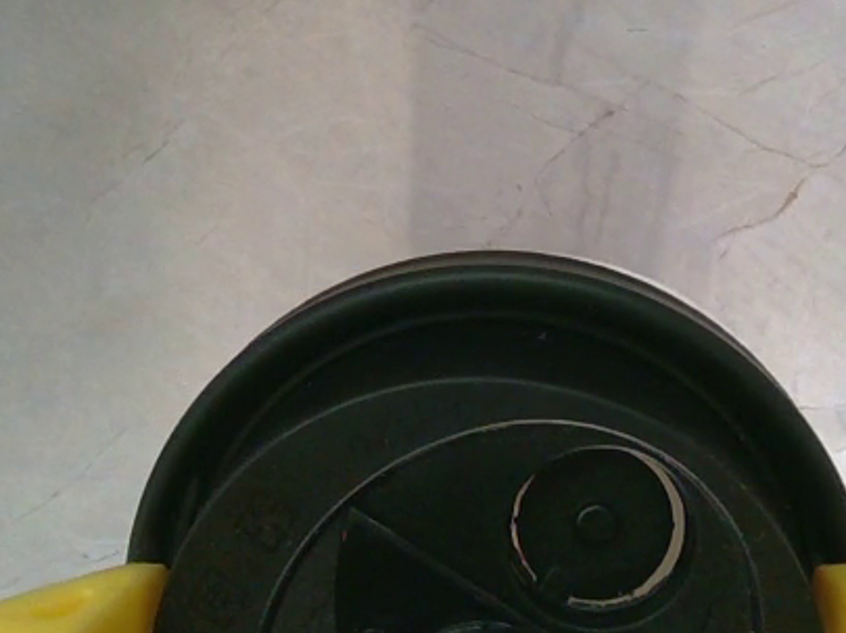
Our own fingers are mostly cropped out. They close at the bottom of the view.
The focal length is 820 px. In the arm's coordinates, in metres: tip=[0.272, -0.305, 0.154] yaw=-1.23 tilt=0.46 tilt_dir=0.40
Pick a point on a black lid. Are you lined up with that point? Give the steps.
Black lid: pixel (494, 527)
Where the gripper would land: (492, 611)
Offset right in the image ≈ 0.000 m
Offset up in the image ≈ 0.013 m
Image right, in the arm's axes = (cos(yaw), sin(yaw)) = (cos(-1.23), sin(-1.23)) = (0.334, -0.942)
Image up, in the arm's axes = (-sin(yaw), cos(yaw)) = (0.942, 0.334)
Move = offset right × image right + offset up × image up = 0.000 × (0.334, -0.942) + 0.013 × (0.942, 0.334) = (0.012, 0.004) m
Goal = tip + move = (0.272, -0.305) + (0.012, 0.004) = (0.284, -0.301) m
Distance to move = √(0.012² + 0.004²) = 0.013 m
Lined up (within 0.02 m)? 0.013 < 0.02, so yes
